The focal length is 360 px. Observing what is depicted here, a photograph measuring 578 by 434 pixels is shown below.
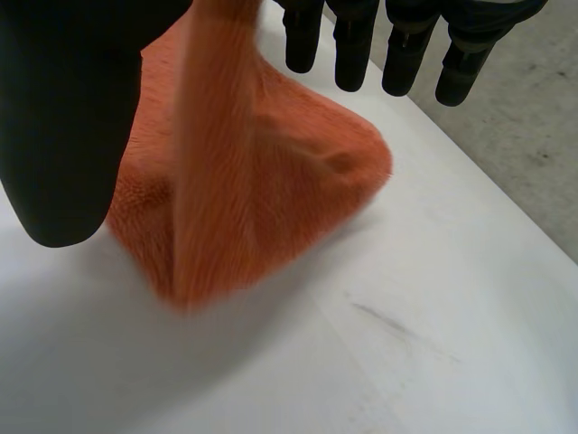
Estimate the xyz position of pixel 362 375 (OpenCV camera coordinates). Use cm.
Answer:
(3.4, 7.2, 15.8)

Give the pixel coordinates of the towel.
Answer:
(263, 200)

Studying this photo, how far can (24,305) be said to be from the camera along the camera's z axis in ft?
0.377

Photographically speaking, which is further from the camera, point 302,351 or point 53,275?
point 302,351

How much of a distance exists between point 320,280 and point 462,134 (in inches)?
21.33

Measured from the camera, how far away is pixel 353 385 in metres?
0.152

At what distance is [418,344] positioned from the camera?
0.193 meters

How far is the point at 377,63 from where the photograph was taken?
676 millimetres

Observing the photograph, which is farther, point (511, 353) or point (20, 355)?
point (511, 353)

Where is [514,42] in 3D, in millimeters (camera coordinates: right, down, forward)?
(352, -263, 542)

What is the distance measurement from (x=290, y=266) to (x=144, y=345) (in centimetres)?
7.9

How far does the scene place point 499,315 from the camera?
0.267 metres

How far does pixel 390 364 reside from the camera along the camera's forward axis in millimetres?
172

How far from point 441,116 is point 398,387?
57.2 centimetres

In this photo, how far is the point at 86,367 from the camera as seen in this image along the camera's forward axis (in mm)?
111

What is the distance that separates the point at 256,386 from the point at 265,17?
45.7 centimetres

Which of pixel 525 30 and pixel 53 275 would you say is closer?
pixel 53 275

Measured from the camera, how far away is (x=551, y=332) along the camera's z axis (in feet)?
0.981
